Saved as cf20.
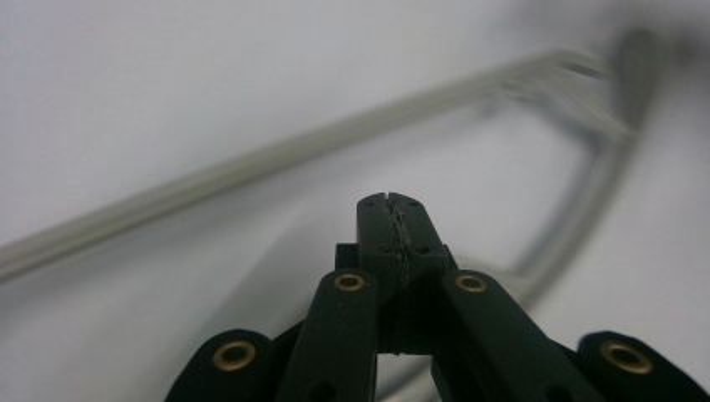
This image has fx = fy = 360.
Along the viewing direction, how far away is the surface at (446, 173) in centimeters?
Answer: 16.5
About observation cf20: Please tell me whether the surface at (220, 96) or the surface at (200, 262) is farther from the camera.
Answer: surface at (220, 96)
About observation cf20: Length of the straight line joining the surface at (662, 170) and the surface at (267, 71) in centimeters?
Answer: 20.7
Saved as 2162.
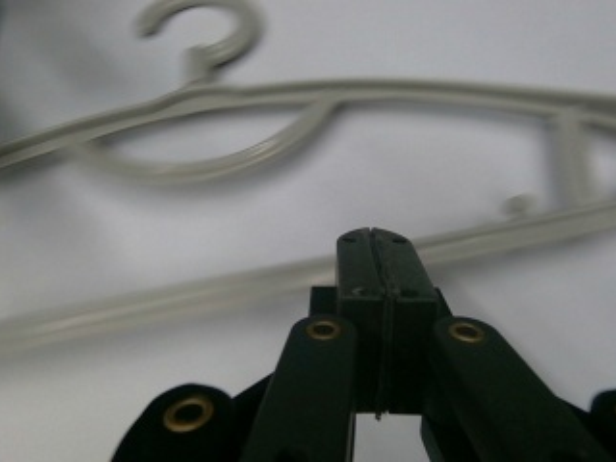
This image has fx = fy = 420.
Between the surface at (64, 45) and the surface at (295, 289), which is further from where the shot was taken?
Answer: surface at (64, 45)
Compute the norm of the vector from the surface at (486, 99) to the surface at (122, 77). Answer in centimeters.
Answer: 17.9
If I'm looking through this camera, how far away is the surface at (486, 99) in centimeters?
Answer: 19.3
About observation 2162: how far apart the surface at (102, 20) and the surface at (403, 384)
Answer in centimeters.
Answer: 24.9
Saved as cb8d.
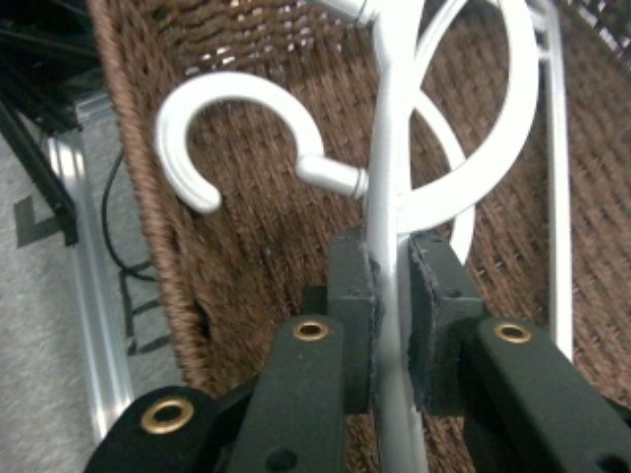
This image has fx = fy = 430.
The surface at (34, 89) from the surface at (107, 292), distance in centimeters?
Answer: 51.2
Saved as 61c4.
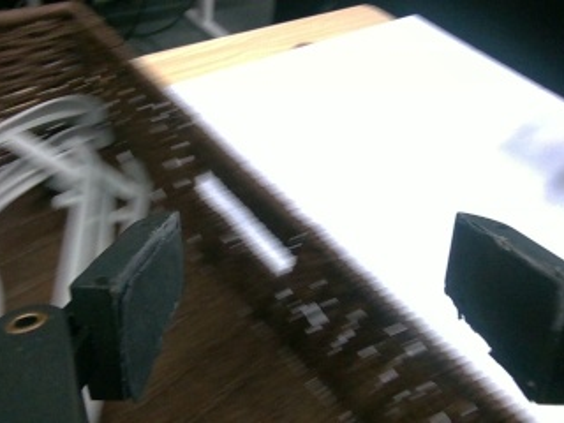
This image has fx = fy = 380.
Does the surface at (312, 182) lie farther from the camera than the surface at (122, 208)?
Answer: Yep
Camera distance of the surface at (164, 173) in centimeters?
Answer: 26.2
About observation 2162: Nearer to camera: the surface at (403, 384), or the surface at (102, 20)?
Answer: surface at (403, 384)
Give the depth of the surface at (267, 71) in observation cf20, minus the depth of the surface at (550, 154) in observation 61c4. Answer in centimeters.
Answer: -29.9
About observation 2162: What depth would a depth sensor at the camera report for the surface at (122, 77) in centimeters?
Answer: 21.4
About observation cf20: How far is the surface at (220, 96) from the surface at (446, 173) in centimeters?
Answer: 10.9
